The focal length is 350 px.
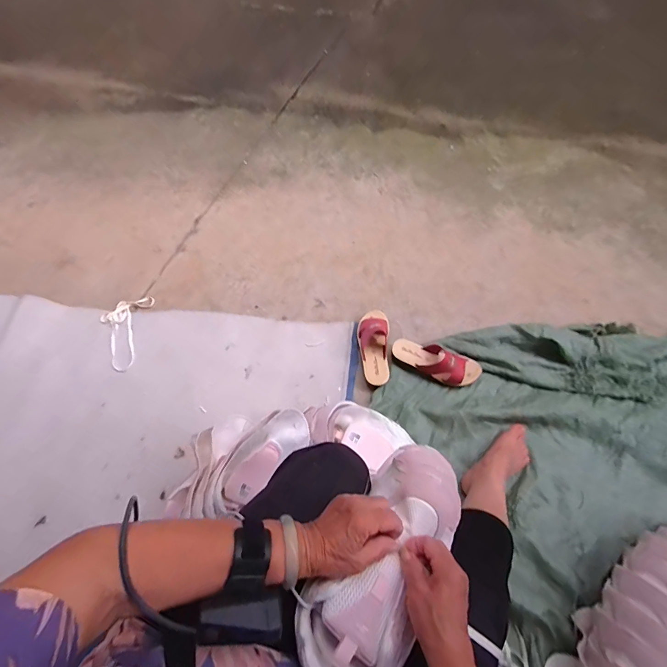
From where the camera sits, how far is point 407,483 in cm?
44.8

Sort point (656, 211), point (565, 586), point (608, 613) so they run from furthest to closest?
point (656, 211) > point (565, 586) > point (608, 613)

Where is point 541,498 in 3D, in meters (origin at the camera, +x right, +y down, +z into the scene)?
(0.454, 0.360, 0.774)

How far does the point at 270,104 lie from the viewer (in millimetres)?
1703

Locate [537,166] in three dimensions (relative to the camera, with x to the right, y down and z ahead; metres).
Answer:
(0.784, -0.643, 1.364)

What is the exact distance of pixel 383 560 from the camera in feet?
1.280

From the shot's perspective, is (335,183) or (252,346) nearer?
(252,346)

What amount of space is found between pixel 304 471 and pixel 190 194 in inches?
47.72

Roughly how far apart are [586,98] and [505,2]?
33.52 inches

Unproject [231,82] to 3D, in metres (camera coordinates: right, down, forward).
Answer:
(-0.510, -1.255, 1.773)

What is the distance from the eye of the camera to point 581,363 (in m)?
0.913

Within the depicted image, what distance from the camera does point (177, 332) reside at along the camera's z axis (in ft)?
3.395

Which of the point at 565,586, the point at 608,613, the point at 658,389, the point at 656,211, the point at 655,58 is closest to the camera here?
the point at 608,613

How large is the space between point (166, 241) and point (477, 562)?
1232mm

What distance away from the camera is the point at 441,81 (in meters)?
1.650

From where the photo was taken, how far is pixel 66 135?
153.2 cm

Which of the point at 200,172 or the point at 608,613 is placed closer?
the point at 608,613

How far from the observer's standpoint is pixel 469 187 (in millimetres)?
1310

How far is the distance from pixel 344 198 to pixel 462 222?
42.6 centimetres

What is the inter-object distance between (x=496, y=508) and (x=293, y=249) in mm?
904

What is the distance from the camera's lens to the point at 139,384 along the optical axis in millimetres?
957

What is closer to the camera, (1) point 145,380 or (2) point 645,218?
(1) point 145,380

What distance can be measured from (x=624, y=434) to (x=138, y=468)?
1157 millimetres
